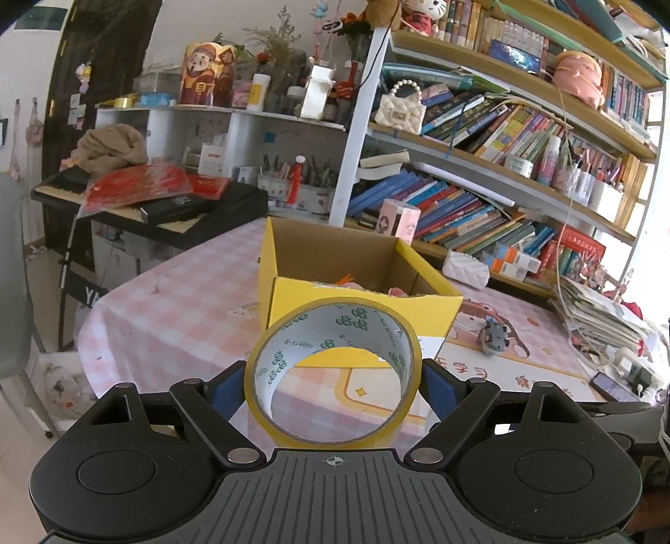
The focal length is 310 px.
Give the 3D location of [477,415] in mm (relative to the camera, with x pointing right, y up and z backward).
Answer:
(38, -34, -72)

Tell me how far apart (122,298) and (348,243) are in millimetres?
380

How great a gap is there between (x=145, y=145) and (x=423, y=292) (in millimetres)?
1133

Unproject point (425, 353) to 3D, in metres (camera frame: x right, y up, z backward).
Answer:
(0.121, -0.089, -0.409)

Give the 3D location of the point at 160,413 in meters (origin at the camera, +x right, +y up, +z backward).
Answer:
(-0.054, -0.038, -0.079)

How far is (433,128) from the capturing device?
2.461 ft

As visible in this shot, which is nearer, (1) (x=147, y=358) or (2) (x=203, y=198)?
(1) (x=147, y=358)

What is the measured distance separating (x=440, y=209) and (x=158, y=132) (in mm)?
1081

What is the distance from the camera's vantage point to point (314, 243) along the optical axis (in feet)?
1.702

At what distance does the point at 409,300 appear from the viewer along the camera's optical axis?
0.355m

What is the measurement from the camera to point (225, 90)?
0.855m

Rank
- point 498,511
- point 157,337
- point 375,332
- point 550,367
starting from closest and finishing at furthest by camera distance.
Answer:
point 498,511, point 375,332, point 157,337, point 550,367

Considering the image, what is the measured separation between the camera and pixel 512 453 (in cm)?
5.4

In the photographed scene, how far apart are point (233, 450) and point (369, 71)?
2.795 feet

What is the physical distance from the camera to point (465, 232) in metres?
0.867

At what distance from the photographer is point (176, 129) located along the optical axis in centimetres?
105.9

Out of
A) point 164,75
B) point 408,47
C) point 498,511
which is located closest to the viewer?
point 498,511

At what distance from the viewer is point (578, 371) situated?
0.498m

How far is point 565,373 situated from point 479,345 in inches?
8.45

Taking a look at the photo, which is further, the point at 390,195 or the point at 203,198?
the point at 390,195

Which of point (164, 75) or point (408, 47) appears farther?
point (164, 75)

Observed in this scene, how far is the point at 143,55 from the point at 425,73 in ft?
4.599

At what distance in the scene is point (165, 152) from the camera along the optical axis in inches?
41.78
